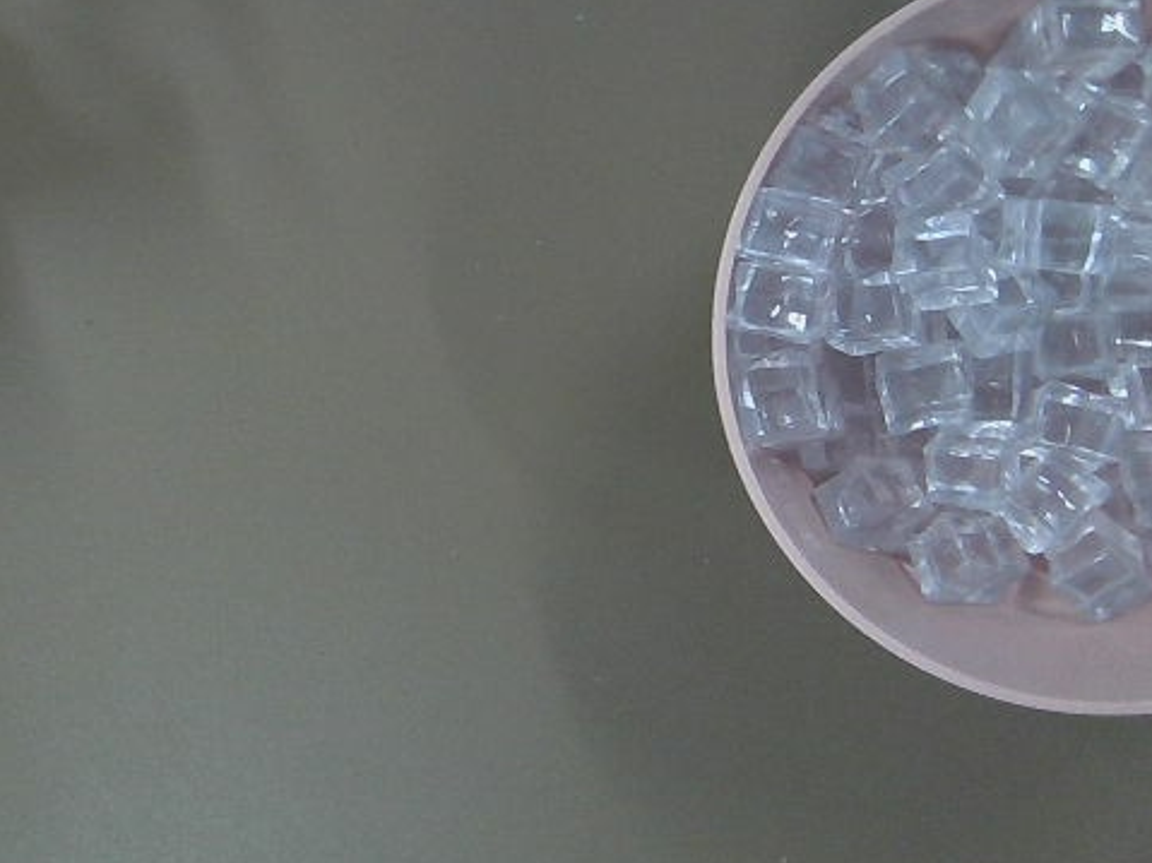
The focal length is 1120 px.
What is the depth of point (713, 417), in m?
0.40
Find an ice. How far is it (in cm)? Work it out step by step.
Pixel: (968, 561)
Endpoints: (910, 557), (1025, 557)
Span in pixels = 1025 − 910 = 115 px
Actual span ≈ 3.3 cm
Depth = focal length × actual span / span in pixels = 1120 × 3.3 / 115 = 32.1 cm
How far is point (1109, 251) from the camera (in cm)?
31.9
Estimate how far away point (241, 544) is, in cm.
42.1
